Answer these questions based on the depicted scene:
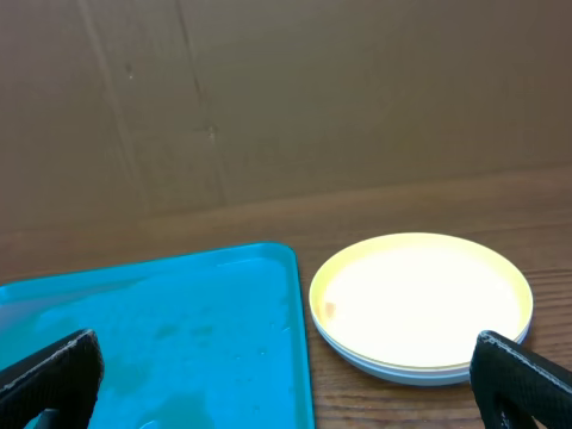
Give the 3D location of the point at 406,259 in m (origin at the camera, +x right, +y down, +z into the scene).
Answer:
(0.128, 0.047, 0.409)

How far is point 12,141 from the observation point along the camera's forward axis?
2.107 ft

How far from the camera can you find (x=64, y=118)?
2.028ft

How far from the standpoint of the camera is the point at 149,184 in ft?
2.151

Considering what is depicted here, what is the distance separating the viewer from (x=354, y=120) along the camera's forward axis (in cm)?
57.9

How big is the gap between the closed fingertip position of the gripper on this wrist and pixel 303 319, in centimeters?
27.0

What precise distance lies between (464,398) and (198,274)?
1.025 ft

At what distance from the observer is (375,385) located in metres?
0.292

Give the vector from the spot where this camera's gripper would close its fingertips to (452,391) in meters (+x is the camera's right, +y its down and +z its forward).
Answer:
(0.120, 0.093, 0.181)

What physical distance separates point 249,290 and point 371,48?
1.207 feet

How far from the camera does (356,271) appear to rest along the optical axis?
0.406 m

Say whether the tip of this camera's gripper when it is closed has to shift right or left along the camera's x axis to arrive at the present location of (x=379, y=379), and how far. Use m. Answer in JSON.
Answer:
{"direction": "right", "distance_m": 0.072}

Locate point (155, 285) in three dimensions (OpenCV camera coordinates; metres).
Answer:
(-0.158, 0.086, 0.466)

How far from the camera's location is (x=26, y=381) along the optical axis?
0.069 meters

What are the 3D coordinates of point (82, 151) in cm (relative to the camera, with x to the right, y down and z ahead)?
(-33.9, -10.4, 64.0)

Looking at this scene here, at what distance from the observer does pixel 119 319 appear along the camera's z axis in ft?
1.367

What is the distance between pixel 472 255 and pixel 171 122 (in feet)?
1.535

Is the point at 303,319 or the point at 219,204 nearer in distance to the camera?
the point at 303,319

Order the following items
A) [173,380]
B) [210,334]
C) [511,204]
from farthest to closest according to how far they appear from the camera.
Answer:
[511,204]
[210,334]
[173,380]

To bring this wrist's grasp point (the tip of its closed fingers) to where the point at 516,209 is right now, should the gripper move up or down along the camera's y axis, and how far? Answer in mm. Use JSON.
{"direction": "up", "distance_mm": 41}

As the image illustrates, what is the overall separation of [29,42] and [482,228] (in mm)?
685

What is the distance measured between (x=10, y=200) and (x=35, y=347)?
413 millimetres

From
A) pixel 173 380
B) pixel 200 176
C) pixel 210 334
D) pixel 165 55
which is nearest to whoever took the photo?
pixel 173 380

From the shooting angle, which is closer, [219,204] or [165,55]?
[165,55]

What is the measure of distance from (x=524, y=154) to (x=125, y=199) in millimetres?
648

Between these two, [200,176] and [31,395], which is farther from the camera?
[200,176]

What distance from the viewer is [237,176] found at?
0.636m
